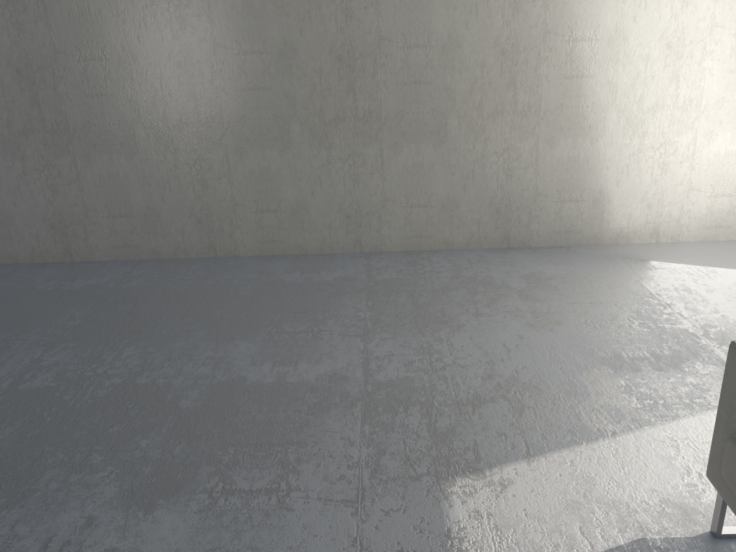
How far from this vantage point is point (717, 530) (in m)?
1.81

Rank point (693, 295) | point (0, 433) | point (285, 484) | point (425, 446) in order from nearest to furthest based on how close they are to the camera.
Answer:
point (285, 484) → point (425, 446) → point (0, 433) → point (693, 295)

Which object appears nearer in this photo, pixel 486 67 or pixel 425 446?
pixel 425 446

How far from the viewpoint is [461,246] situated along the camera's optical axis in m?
4.33

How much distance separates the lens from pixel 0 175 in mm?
4194

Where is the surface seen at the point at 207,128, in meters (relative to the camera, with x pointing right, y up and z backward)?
(-1.03, 0.94, -4.07)

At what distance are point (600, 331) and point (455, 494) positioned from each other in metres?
1.42

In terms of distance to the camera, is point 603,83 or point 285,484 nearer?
point 285,484

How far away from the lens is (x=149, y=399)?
2656mm

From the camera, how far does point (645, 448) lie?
7.28 feet

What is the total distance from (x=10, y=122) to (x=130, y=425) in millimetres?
2618

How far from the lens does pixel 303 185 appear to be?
4.19 m

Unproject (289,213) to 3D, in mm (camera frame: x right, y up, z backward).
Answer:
(-526, 416, -4264)

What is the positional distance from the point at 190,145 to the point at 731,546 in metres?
3.56

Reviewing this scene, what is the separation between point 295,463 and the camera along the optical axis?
2.22 metres

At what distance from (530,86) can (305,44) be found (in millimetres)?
1407

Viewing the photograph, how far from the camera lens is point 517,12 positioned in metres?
3.81

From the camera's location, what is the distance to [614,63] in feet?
12.8

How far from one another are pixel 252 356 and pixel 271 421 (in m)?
0.57

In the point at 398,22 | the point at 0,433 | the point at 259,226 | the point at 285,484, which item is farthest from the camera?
the point at 259,226

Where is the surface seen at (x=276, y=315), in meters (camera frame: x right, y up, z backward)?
(-0.49, -0.21, -3.41)

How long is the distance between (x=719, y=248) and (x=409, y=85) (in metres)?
2.28

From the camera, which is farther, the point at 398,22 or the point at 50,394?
the point at 398,22
